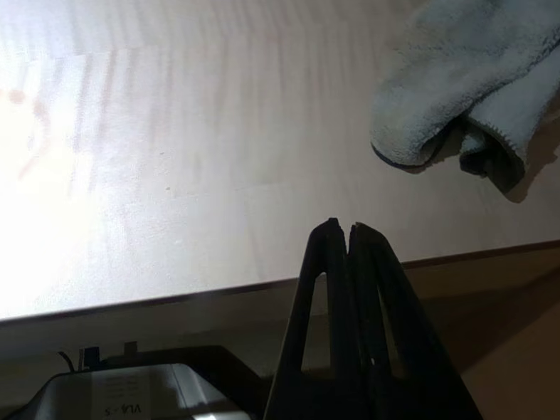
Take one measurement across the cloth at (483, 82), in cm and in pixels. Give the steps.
True size ≈ 10.1 cm
Opposite edges: (402, 43), (545, 113)
Size in pixels = √((545 − 402)² + (113 − 43)²) = 159 px
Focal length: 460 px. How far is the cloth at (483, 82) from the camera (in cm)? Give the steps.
Depth = focal length × true size ÷ size in pixels = 460 × 10.1 ÷ 159 = 29.2 cm
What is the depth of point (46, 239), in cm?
31.4
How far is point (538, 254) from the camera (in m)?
0.335
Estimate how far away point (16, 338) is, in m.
0.334
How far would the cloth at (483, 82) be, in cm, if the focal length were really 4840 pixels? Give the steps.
Depth = focal length × true size ÷ size in pixels = 4840 × 10.1 ÷ 159 = 307.4 cm
